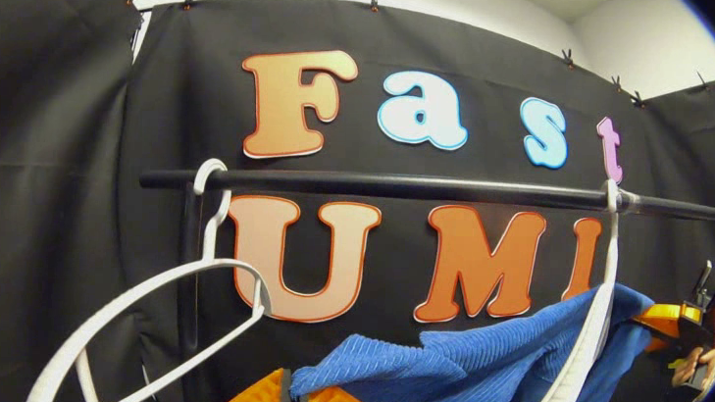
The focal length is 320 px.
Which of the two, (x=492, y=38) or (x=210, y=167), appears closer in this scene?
(x=210, y=167)

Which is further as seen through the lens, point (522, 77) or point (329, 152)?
point (522, 77)

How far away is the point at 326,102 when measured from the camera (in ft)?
2.15

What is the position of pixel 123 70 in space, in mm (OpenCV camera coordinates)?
(-539, -378, 536)

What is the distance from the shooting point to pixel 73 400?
281 millimetres

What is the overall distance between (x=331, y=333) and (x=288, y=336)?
0.307 ft

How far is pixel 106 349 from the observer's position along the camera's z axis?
432 millimetres

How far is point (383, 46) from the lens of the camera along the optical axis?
717 mm

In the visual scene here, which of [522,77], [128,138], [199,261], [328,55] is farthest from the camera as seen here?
[522,77]

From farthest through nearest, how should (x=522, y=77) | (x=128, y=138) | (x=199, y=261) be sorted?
1. (x=522, y=77)
2. (x=128, y=138)
3. (x=199, y=261)

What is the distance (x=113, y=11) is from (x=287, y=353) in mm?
1032

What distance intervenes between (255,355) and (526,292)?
2.285 ft

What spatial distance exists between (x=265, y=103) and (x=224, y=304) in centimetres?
50.8

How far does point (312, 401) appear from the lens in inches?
3.71

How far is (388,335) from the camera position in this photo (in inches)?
25.13

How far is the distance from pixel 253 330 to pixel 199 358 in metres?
0.44

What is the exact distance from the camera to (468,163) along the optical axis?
70.8cm

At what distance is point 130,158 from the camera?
549mm

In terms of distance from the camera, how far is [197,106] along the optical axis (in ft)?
1.98

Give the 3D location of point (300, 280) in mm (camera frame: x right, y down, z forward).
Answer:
(-112, 185, 611)

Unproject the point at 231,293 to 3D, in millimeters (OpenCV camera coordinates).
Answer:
(-263, 226, 602)

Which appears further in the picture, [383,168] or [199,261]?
[383,168]

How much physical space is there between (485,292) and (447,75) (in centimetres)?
61.8
